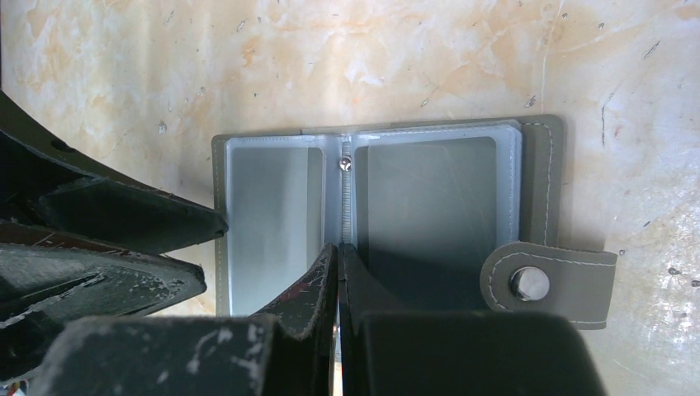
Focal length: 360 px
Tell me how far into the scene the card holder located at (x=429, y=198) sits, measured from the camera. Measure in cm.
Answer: 13.1 cm
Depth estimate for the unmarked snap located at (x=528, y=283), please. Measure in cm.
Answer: 11.3 cm
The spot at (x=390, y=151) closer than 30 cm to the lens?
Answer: Yes
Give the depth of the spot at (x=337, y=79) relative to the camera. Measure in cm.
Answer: 15.4 cm
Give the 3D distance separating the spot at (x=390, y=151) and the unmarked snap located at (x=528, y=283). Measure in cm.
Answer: 6.6 cm
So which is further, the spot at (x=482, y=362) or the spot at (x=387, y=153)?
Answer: The spot at (x=387, y=153)
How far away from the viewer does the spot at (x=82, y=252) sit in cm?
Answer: 12.6 cm
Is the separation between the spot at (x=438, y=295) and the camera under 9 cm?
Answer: No
